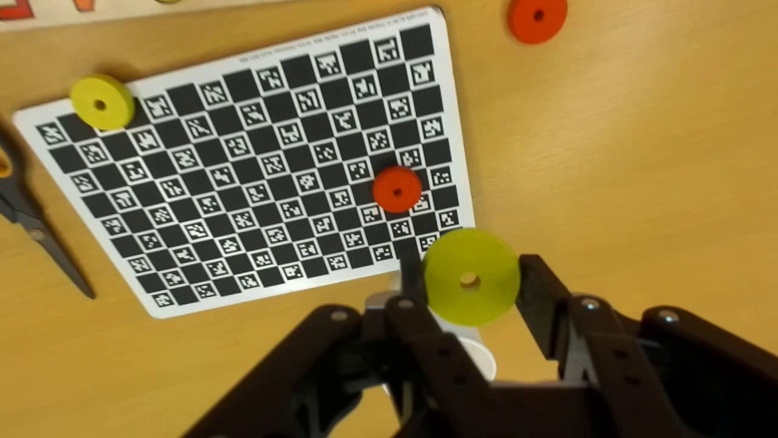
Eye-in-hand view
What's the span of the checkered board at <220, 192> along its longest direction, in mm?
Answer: 298
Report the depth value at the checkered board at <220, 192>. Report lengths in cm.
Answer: 34.2
